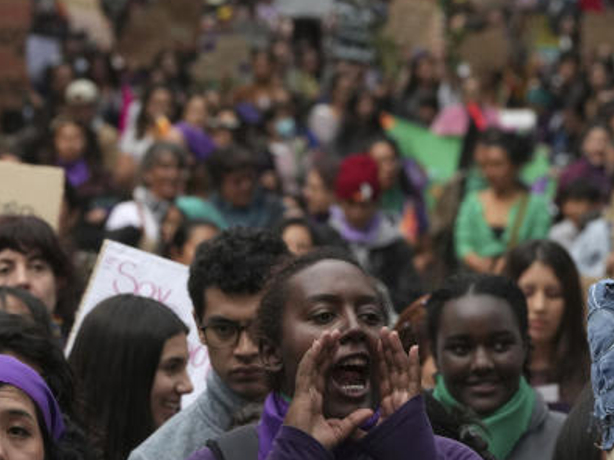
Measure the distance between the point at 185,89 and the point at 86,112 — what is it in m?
6.61

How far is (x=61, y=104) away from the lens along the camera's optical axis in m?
17.6

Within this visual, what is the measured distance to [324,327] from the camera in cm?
453

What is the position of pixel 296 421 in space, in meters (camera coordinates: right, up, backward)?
(-0.02, -0.32, -4.16)

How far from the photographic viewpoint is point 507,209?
1096 cm

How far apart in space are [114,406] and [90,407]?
6cm

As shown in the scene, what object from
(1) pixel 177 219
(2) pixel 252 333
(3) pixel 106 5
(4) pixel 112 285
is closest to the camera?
(2) pixel 252 333

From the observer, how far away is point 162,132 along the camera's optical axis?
45.9ft

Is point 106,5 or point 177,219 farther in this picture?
point 106,5

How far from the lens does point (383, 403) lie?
13.9 feet

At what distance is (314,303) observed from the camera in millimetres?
4556

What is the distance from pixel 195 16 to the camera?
23022mm

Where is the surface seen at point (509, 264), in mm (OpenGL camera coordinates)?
(616, -107, -7626)

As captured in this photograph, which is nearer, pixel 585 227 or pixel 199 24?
pixel 585 227

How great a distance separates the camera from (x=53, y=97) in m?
18.6

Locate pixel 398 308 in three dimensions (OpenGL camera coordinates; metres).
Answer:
(0.38, -0.33, -10.40)

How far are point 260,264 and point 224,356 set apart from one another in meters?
0.27

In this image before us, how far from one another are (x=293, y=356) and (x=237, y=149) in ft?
22.0

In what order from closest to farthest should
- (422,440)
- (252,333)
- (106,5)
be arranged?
(422,440), (252,333), (106,5)

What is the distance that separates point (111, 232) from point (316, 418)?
18.3 ft

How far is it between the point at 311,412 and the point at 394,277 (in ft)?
22.2

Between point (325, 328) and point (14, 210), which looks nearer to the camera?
point (325, 328)

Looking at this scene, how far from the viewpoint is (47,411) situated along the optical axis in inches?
185
